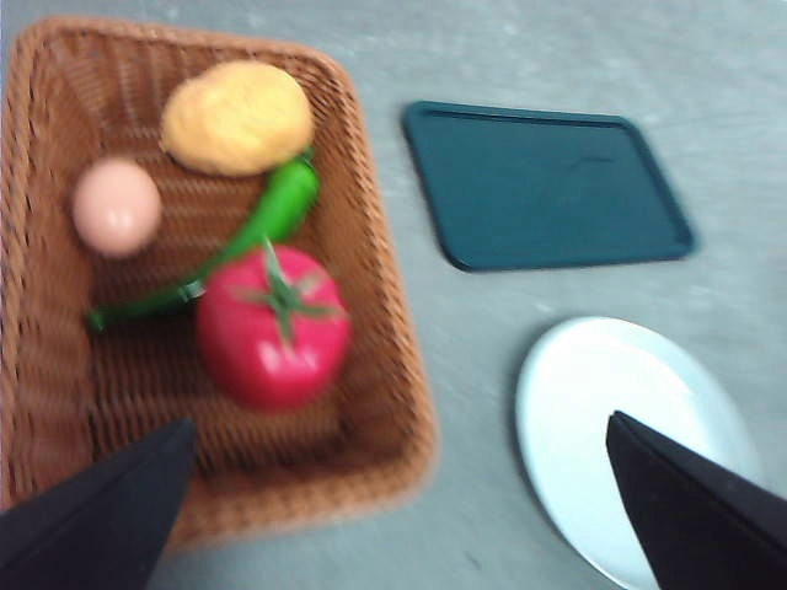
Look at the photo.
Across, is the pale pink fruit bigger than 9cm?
No
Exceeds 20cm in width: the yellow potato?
No
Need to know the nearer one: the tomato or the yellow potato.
The tomato
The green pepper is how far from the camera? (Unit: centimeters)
Around 33.4cm
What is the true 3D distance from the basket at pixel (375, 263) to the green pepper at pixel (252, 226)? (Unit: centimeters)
Around 7.8cm
